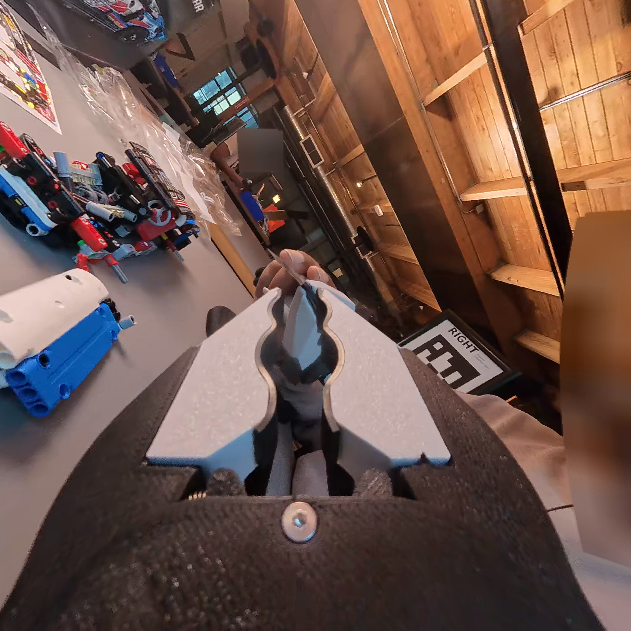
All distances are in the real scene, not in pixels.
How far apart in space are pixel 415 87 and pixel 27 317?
450.5cm

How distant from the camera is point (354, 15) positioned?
3508 mm

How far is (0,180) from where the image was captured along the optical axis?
0.540 ft

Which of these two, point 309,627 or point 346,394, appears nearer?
point 309,627

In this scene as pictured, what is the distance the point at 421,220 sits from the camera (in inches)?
173.13

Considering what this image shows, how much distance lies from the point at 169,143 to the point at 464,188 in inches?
174.86

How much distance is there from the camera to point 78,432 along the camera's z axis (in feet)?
0.45

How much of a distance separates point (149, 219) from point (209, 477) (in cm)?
28.5

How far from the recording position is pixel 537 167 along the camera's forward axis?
2626 mm

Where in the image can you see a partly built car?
(82, 195)

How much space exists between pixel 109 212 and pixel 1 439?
0.16 meters

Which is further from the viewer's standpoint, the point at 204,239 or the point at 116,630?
the point at 204,239

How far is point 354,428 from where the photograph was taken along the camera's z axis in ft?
0.23

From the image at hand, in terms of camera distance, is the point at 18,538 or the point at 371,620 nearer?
the point at 371,620

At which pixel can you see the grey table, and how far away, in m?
[25, 482], 0.107 m

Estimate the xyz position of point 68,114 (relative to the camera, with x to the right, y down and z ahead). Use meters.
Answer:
(-0.298, -0.242, 0.345)

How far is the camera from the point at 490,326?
4.73 m

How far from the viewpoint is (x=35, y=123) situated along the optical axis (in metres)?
0.26

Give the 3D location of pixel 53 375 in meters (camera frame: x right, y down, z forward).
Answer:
(-0.114, 0.026, 0.123)
